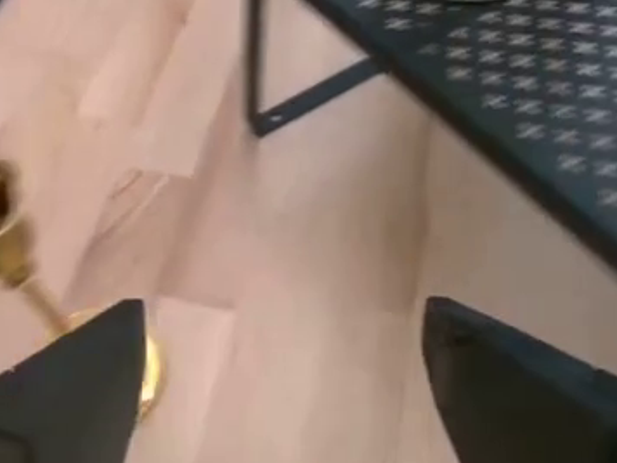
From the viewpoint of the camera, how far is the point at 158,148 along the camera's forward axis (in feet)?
1.148

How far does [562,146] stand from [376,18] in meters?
0.082

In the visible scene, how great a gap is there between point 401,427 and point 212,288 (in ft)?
0.387

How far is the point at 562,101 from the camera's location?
0.204 m

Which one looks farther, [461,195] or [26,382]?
[461,195]

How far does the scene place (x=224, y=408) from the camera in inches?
10.76

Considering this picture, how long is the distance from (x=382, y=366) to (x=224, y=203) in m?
0.128

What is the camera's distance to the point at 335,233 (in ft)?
1.076

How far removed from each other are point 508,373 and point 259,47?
248 mm

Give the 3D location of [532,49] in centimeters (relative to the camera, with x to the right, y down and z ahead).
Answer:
(8.1, -6.7, 21.7)

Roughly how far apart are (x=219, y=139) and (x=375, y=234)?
4.56 inches

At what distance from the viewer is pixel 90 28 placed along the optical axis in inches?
15.81

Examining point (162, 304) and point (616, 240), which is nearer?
point (616, 240)

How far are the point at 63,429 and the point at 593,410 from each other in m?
0.062

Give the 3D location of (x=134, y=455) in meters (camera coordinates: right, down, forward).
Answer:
(-0.083, 0.106, 0.258)

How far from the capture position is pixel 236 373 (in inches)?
11.11

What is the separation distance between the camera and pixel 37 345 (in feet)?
0.918

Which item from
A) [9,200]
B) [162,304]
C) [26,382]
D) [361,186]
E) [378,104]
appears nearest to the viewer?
[26,382]

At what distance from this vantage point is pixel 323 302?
30.6cm

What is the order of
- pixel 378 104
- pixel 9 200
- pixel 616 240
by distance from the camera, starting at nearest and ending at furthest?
pixel 9 200 → pixel 616 240 → pixel 378 104

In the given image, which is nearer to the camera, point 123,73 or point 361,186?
point 361,186

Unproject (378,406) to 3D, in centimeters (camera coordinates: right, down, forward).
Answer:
(3.3, 8.5, 28.1)

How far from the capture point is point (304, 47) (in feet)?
1.323
